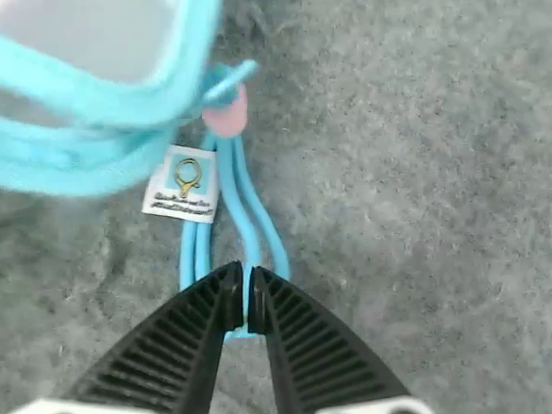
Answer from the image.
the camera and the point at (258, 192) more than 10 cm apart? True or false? True.
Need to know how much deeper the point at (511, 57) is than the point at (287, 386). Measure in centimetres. 12.9 cm.
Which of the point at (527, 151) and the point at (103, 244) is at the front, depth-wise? The point at (103, 244).
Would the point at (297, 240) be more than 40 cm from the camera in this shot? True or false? False.
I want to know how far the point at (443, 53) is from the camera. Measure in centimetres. 21.1 cm.
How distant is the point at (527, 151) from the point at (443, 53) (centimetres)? 6.3 cm.
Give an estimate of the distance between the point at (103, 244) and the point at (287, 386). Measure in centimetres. 11.5 cm.
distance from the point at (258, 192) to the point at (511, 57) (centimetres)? 14.8 cm.
